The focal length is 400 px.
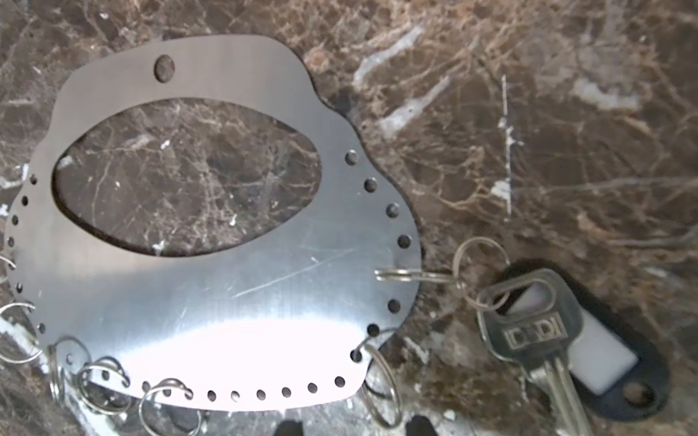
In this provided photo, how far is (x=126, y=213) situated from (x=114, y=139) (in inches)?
1.03

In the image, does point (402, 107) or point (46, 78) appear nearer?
point (402, 107)

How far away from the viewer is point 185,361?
0.141m

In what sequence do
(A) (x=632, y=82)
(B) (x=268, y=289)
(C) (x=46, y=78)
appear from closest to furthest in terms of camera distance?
(A) (x=632, y=82) < (B) (x=268, y=289) < (C) (x=46, y=78)

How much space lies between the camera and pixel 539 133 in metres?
0.104

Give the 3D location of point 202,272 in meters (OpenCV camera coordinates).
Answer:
(-0.051, 0.018, 0.138)

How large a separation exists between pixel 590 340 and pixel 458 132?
2.44 inches

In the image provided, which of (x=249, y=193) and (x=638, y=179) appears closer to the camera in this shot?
(x=638, y=179)

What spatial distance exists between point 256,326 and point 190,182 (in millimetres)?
53

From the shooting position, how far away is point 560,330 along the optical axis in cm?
10.2

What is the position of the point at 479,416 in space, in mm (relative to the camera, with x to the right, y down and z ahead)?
(38, 54, 115)

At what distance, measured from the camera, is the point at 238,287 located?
0.437 feet

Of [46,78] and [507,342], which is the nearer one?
[507,342]

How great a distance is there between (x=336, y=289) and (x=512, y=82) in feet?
0.246

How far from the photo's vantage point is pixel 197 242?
0.465 feet

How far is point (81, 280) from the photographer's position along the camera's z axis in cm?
15.4

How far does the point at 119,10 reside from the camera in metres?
0.144

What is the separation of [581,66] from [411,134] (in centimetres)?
4.6

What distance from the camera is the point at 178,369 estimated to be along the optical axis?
142mm

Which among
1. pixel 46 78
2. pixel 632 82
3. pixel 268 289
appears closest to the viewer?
pixel 632 82

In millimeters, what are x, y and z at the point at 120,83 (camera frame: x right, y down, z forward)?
(-83, -46, 144)

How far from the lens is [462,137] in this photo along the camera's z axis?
0.363 ft

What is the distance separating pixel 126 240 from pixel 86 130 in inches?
1.64
